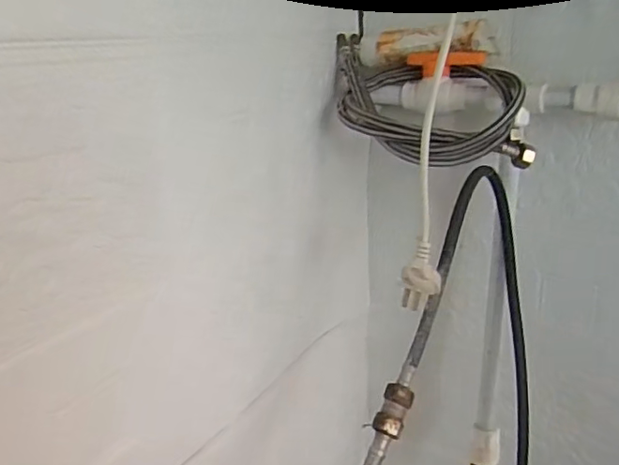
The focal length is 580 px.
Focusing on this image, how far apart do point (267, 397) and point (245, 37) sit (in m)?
0.38

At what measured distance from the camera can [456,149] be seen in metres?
0.56

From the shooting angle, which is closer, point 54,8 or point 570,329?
point 54,8

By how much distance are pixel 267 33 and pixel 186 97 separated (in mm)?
127

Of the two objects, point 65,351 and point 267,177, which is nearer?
point 65,351

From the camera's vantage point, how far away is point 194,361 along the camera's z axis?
511 millimetres

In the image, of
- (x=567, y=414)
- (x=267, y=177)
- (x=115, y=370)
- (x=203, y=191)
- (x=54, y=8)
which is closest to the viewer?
(x=54, y=8)

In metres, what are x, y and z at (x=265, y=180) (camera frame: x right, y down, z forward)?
(-0.043, -0.052, 0.573)

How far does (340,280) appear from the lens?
0.74m

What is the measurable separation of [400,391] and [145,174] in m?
0.27

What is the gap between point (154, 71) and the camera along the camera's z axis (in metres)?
0.43

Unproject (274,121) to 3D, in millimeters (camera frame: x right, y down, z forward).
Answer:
(-35, -111, 575)

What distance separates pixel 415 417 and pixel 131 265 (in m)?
0.63

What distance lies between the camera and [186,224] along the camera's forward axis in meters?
0.48

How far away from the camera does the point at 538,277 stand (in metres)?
0.73

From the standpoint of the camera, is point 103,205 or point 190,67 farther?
point 190,67

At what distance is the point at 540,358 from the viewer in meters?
0.76

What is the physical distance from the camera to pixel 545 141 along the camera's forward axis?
25.79 inches

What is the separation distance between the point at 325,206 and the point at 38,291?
14.62 inches

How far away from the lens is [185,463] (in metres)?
0.51

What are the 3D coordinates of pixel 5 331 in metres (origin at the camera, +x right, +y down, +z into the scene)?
(-0.188, 0.061, 0.355)

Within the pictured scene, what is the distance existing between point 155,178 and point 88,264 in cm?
8.4

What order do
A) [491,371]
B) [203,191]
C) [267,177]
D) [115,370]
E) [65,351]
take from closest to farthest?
1. [65,351]
2. [115,370]
3. [203,191]
4. [267,177]
5. [491,371]
